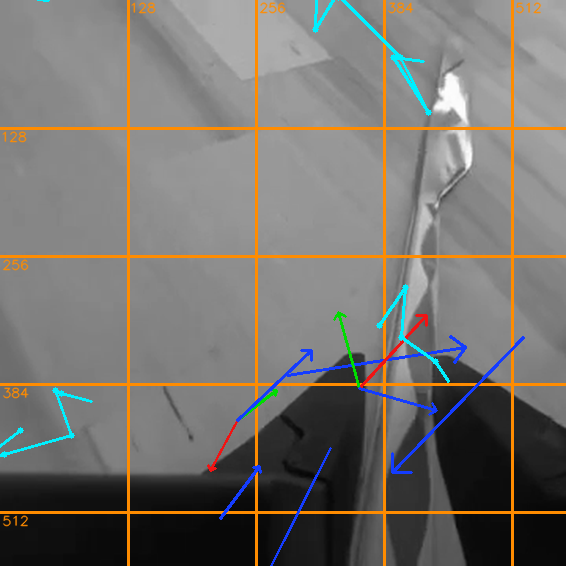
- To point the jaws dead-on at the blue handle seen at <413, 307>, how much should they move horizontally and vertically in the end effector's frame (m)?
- right 0.003 metres / up 0.005 metres
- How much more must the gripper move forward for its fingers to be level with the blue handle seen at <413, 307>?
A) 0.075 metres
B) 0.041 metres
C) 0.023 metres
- C
